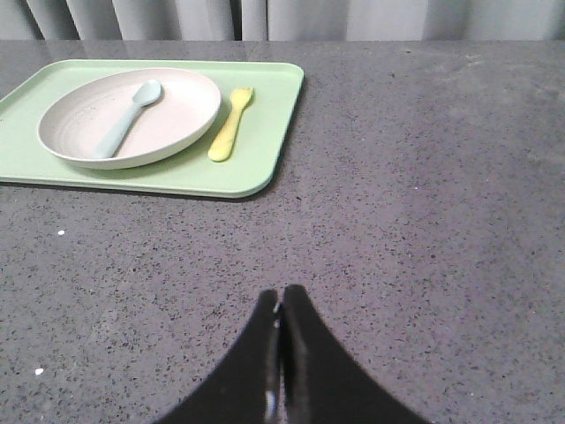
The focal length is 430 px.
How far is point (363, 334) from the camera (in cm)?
29.0
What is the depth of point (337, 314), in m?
0.30
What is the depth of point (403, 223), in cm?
36.2
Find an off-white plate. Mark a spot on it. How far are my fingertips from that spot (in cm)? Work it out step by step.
Where the fingertips would meet: at (291, 321), depth ≈ 11.7 cm
Off-white plate: at (75, 124), depth ≈ 50.2 cm
Ahead = object depth − fingertip depth = 50.2 − 11.7 = 38.5 cm
Right of the fingertips ≈ -23.7 cm
Down from the fingertips ≈ -12.1 cm
Distance = √(ahead² + right² + down²) = √(38.5² + (-23.7)² + (-12.1)²) = 46.8 cm
